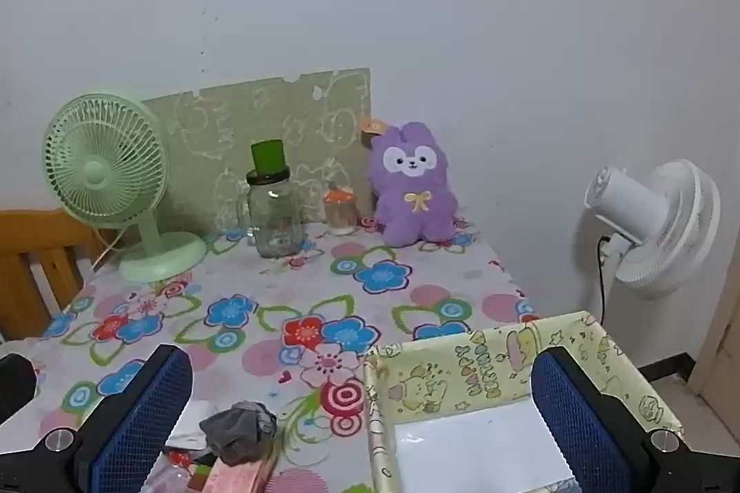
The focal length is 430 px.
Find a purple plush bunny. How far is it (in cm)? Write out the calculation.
Location: (407, 170)
Edges: (373, 189), (446, 179)
Apparent span = sqrt((446 - 373)^2 + (189 - 179)^2) = 74 px
Actual span ≈ 12.5 cm
Distance = focal length * actual span / apparent span = 430 * 12.5 / 74 = 72.6 cm
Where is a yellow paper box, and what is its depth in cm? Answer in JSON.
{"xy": [484, 368], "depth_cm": 32.8}
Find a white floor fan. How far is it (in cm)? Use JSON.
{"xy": [664, 220], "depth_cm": 65.1}
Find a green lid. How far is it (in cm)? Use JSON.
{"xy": [269, 161], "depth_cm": 65.1}
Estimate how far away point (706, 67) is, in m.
0.736
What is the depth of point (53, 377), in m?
0.428
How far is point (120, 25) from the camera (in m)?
0.651
